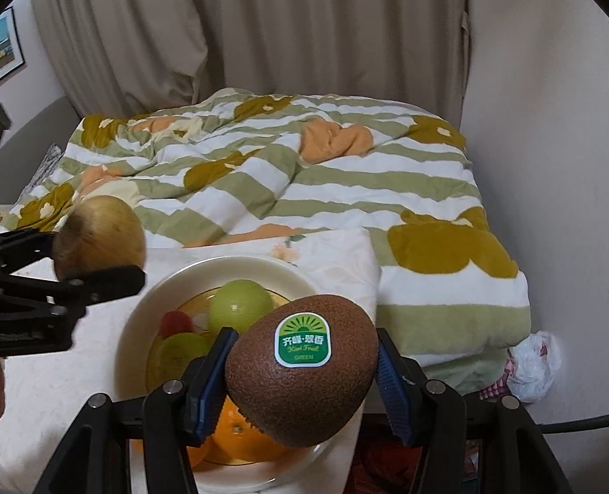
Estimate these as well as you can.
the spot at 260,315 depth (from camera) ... 18.5 cm
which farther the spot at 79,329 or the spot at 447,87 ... the spot at 447,87
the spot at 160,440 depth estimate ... 4.6 cm
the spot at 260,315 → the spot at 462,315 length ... 29.4 cm
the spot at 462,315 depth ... 32.6 cm
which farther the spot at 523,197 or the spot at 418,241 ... the spot at 523,197
